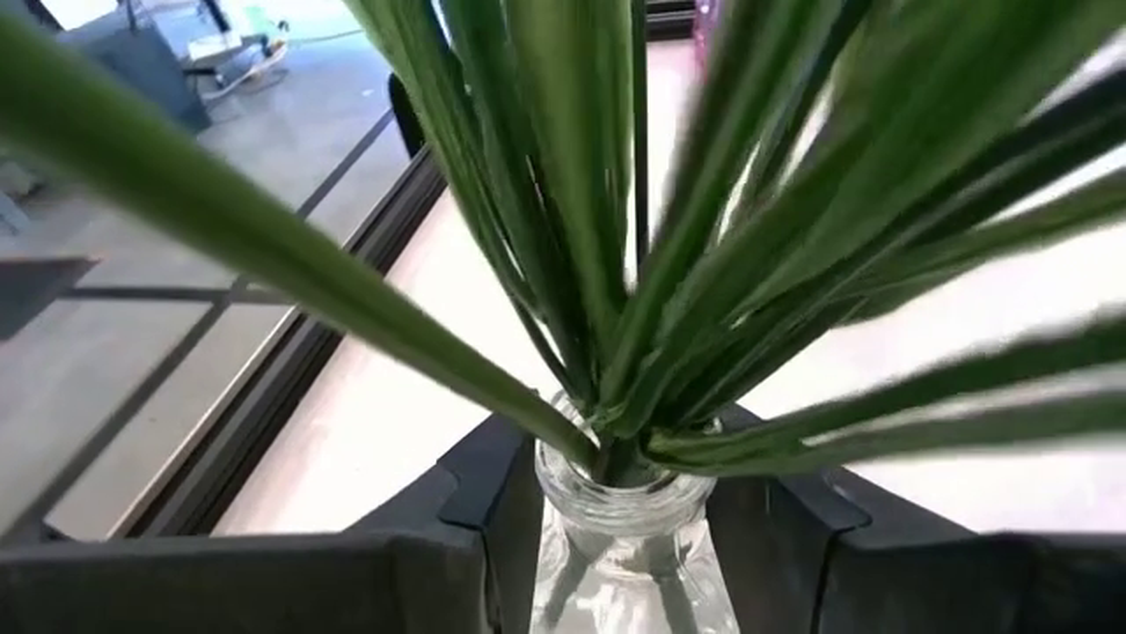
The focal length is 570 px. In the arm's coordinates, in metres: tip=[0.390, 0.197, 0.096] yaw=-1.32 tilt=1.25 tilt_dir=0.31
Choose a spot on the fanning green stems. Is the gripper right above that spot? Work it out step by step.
Fanning green stems: at (581, 210)
Spot straight below the gripper: (654, 584)
Error right in the picture ≈ 0.002 m
Error up in the picture ≈ -0.013 m (measured parallel to the ground, though from here the point appears above the landing spot)
Picture right, in the arm's axes = (cos(yaw), sin(yaw)) = (cos(-1.32), sin(-1.32)) = (0.248, -0.969)
Picture up, in the arm's axes = (-sin(yaw), cos(yaw)) = (0.969, 0.248)
Move = error right × picture right + error up × picture up = 0.002 × (0.248, -0.969) + (-0.013) × (0.969, 0.248) = (-0.012, -0.005) m
Goal = tip + move = (0.390, 0.197) + (-0.012, -0.005) = (0.378, 0.192) m
Length of the move = √((-0.012)² + (-0.005)²) = 0.013 m
Lined up (within 0.02 m)? 0.013 < 0.02, so yes
